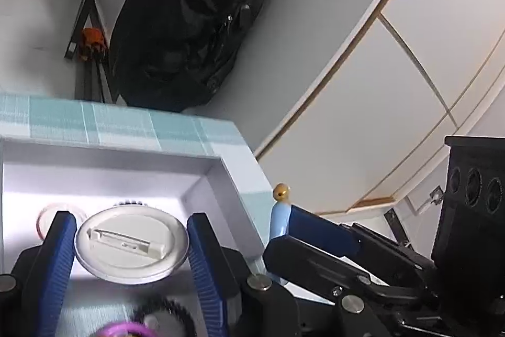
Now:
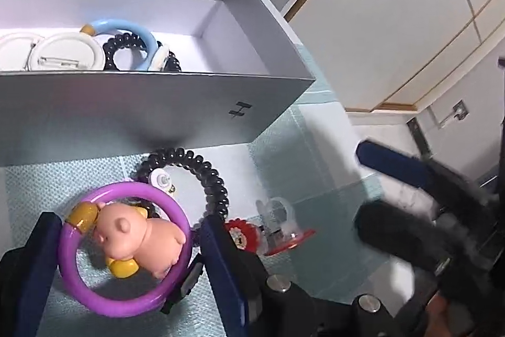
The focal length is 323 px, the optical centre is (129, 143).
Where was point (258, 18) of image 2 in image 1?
[231, 197]
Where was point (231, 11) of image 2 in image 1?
[210, 184]
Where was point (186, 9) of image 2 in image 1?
[177, 181]
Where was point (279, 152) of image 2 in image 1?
hidden
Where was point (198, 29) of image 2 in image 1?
[184, 194]
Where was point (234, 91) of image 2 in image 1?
hidden
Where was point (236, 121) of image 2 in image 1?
hidden
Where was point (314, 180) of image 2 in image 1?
hidden
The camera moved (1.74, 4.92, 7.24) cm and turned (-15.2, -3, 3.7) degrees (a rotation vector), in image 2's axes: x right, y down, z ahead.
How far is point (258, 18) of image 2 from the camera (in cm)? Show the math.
In image 1: (231, 197)
Lens distortion: too large to triangulate
Estimated depth ~ 17.9 cm
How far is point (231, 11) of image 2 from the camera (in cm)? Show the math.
In image 1: (210, 184)
Lens distortion: too large to triangulate
Estimated depth ~ 20.0 cm
